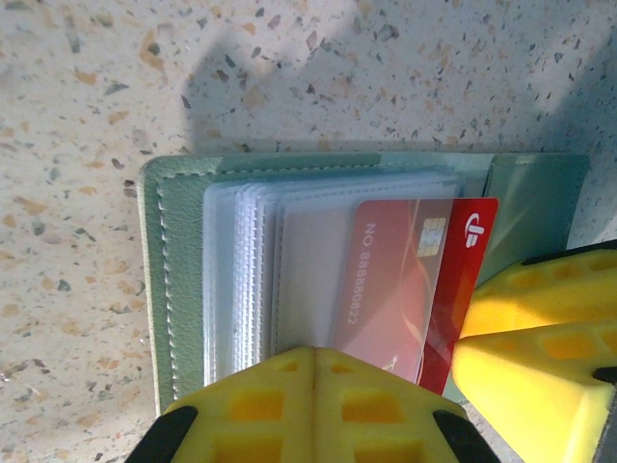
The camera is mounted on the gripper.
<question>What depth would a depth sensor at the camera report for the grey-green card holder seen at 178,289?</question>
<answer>Roughly 7.5 cm from the viewpoint.</answer>
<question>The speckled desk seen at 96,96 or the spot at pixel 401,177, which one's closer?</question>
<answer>It's the speckled desk seen at 96,96.</answer>
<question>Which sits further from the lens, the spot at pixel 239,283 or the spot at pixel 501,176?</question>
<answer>The spot at pixel 501,176 is the more distant one.</answer>
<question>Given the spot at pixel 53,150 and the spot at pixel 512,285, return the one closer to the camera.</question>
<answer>Should be the spot at pixel 53,150.</answer>
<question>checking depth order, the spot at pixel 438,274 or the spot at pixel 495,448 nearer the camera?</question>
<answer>The spot at pixel 438,274 is nearer the lens.</answer>
